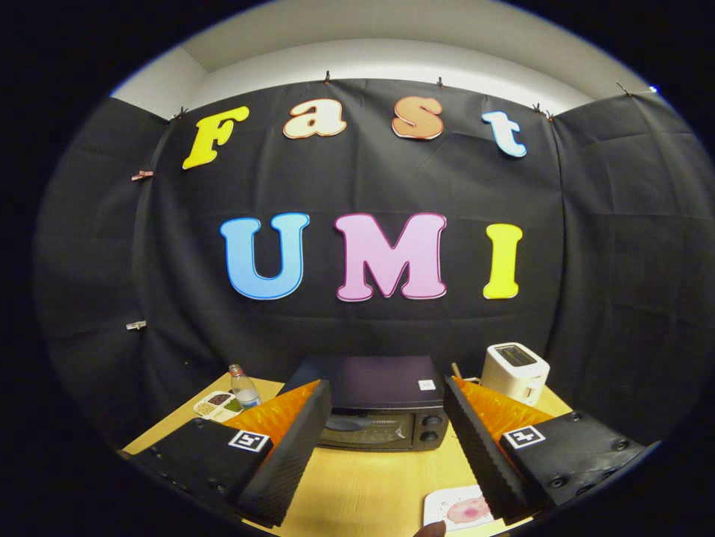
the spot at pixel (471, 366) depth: 30.0 in
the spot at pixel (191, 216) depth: 30.8 in
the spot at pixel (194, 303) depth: 30.6 in
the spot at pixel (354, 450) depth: 14.7 in
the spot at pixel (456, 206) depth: 29.8 in
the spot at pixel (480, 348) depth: 29.9 in
